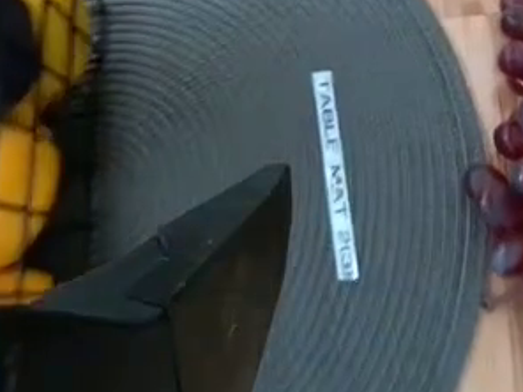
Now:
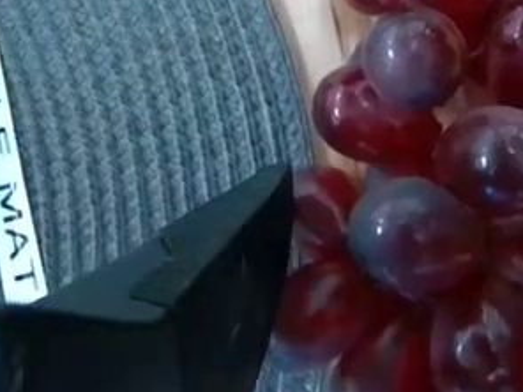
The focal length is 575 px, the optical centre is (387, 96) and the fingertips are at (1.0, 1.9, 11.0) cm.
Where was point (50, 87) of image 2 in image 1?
[359, 121]
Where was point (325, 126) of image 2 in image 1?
[499, 142]
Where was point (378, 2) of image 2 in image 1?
out of view
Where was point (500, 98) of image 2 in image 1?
out of view
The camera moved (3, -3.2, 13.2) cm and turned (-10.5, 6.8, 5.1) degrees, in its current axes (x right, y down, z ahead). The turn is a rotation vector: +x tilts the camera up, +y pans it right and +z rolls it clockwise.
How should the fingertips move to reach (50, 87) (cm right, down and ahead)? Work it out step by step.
Same point in image 1: (359, 121)
Lens distortion: small
With the camera's turn undone = (359, 121) rotated by (10.5, -6.8, -5.1) degrees = (287, 20)
Shift in x = 287 - 50 = 237 px
Pixels from centre = 287 - 387 = -100 px
Depth = (focal length · move right - pixels from centre · move ahead) / shift = (575 · 3 - (-100) · 13.2) / 237 = (1725 - (-1320)) / 237 = 3045 / 237 = 12.8 cm
Right of the camera = (x - centre x) · depth / focal length = (50 - 387) · 12.8 / 575 = -7.5 cm
Down from the camera = (y - centre y) · depth / focal length = (87 - 96) · 12.8 / 575 = -0.2 cm
From the fingertips = (right, down, depth) - fingertips = (-7.5, -0.2, 12.8) - (1.0, 1.9, 11.0) = (-8.5, -2.1, 1.8) cm
Between the fingers? no
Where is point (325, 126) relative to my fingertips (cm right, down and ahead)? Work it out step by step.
Same point in image 1: (499, 142)
Lens distortion: small
With the camera's turn undone = (499, 142) rotated by (10.5, -6.8, -5.1) degrees = (429, 29)
Shift in x = 429 - 325 = 104 px
Pixels from centre = 429 - 387 = 42 px
Depth = (focal length · move right - pixels from centre · move ahead) / shift = (575 · 3 - 42 · 13.2) / 104 = (1725 - 554.4) / 104 = 1170.6 / 104 = 11.3 cm
Right of the camera = (x - centre x) · depth / focal length = (325 - 387) · 11.3 / 575 = -1.2 cm
Down from the camera = (y - centre y) · depth / focal length = (126 - 96) · 11.3 / 575 = 0.6 cm
From the fingertips = (right, down, depth) - fingertips = (-1.2, 0.6, 11.3) - (1.0, 1.9, 11.0) = (-2.2, -1.3, 0.3) cm
Between the fingers? maybe
